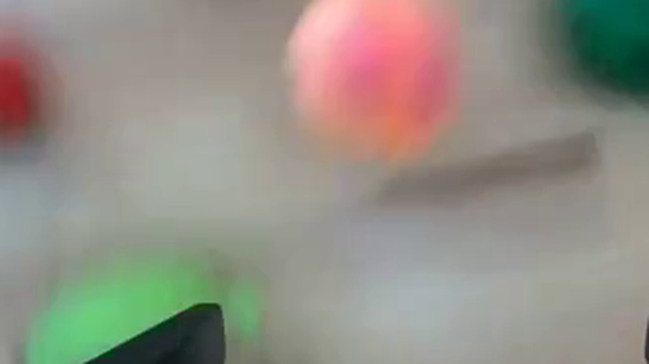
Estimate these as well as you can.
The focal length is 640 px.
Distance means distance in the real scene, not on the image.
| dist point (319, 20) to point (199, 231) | 4 in |
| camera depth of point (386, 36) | 7 in |
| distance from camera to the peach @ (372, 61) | 7 in |
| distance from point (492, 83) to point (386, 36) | 2 in |
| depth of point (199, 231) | 10 in |
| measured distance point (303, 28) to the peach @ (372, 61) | 1 in |
